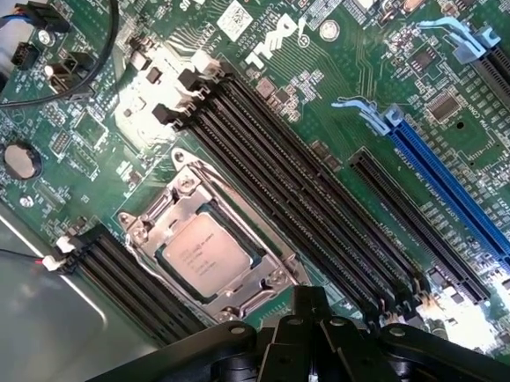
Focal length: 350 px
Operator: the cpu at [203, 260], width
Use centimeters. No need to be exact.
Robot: 4
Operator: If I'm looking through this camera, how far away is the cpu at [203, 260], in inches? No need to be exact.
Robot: 8
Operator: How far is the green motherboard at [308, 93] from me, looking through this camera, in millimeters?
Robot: 155
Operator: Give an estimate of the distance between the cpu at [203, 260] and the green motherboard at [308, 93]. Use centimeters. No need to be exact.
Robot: 10
